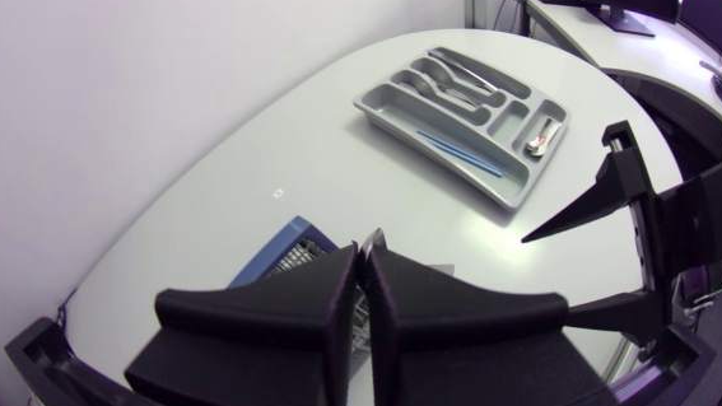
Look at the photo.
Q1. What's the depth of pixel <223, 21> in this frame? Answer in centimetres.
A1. 48.5 cm

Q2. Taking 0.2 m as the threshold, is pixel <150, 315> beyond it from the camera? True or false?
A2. True

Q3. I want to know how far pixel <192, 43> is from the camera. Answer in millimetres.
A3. 470 mm

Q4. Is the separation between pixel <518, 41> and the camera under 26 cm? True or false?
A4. False

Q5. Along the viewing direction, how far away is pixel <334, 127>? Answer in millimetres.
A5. 589 mm

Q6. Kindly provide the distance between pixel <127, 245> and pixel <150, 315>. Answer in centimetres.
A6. 22.4 cm

